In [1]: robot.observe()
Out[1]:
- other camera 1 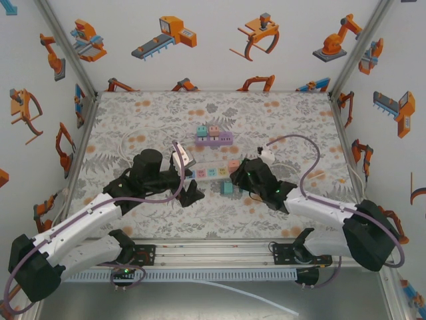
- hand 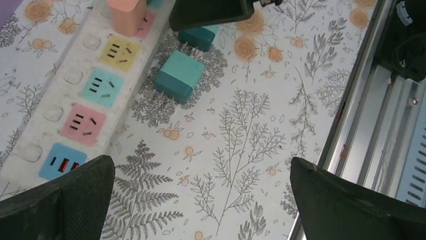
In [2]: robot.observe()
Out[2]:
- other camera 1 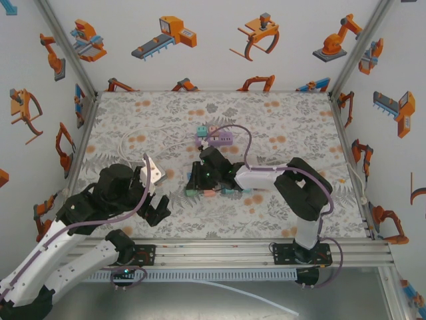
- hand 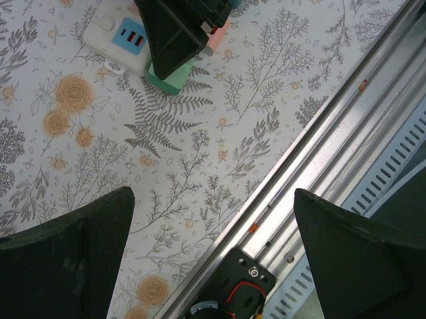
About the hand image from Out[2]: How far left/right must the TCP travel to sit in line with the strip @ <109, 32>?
11.9 cm left

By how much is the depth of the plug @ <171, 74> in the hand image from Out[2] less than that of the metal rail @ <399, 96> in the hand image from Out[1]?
7.6 cm

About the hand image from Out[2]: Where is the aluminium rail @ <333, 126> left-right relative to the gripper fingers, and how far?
16.0 cm right

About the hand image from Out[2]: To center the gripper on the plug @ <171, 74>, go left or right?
Left

